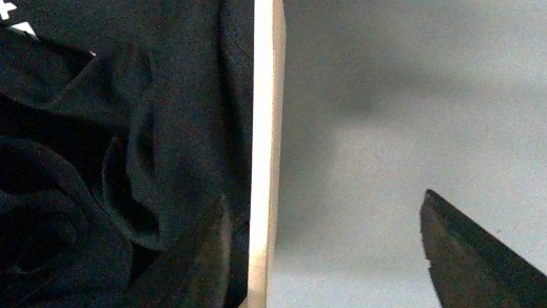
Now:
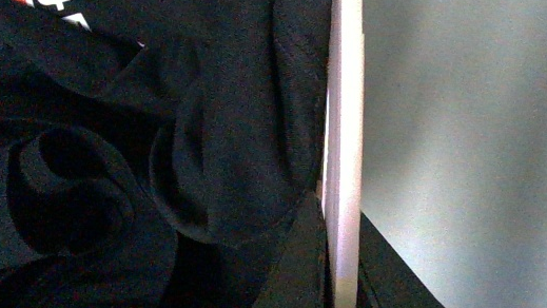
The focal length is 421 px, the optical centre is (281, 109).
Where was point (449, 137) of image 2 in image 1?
[406, 123]
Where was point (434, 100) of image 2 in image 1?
[392, 78]
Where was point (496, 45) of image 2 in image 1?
[469, 16]
